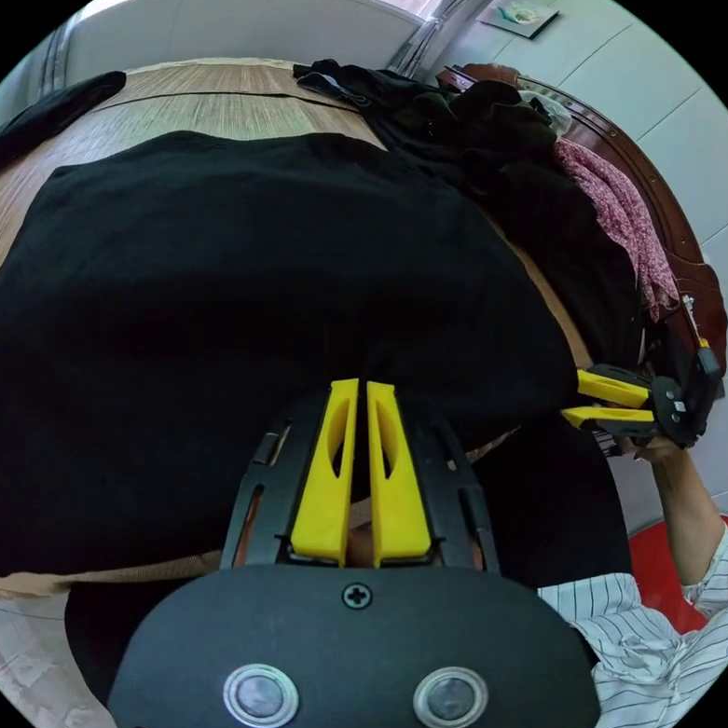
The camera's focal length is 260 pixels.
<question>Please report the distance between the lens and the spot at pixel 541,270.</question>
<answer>approx. 0.575 meters</answer>
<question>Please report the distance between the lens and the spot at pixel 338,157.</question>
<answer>approx. 0.327 meters</answer>
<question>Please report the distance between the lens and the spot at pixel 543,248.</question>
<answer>approx. 0.565 meters</answer>
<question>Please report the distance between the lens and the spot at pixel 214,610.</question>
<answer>approx. 0.035 meters</answer>
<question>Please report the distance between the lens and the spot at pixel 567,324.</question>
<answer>approx. 0.498 meters</answer>
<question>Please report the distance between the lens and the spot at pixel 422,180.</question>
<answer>approx. 0.383 meters</answer>
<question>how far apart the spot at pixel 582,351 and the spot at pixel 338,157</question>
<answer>approx. 0.619 meters</answer>
